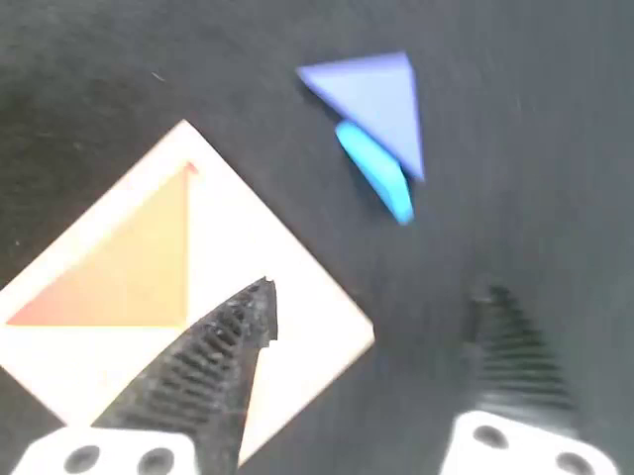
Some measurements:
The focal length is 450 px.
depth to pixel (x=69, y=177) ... 18.5 cm.
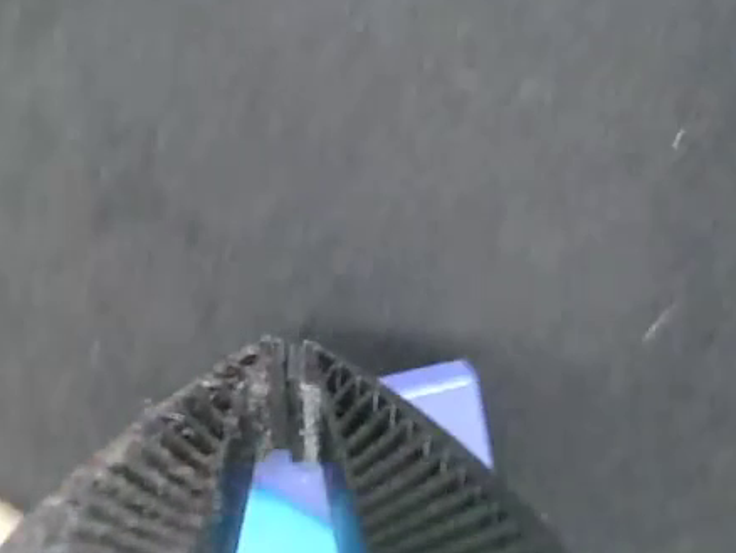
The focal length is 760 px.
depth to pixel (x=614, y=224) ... 13.4 cm.
